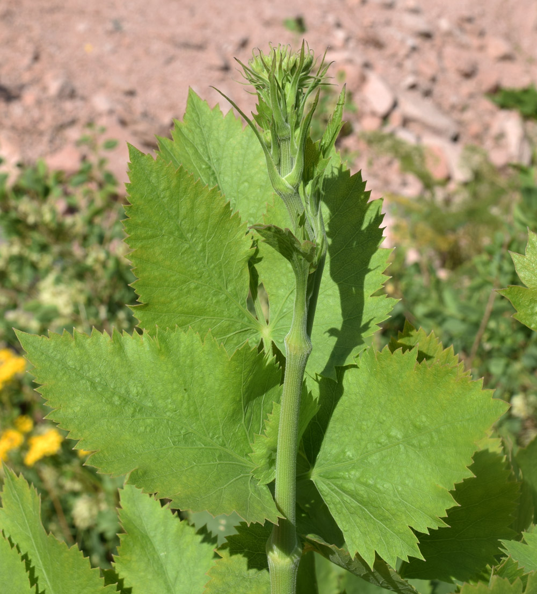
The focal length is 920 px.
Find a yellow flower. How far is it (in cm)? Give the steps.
Position in the image: (43, 446)
Edges: (24, 461), (58, 434)
Size in the image = √((58 - 24)² + (461 - 434)²) = 43 px
Physical size ≈ 2.9 cm
Distance from the camera = focal length · physical size / size in the image = 920 · 2.9 / 43 = 62.0 cm
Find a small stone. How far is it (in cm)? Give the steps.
Position in the image: (427, 114)
Edges: (398, 97), (457, 133)
Size in the image = √((457 - 398)² + (133 - 97)²) = 69 px
Physical size ≈ 10.8 cm
Distance from the camera = focal length · physical size / size in the image = 920 · 10.8 / 69 = 144.0 cm
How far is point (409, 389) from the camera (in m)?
0.311
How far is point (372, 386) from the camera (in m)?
0.315
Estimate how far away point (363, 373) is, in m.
0.315
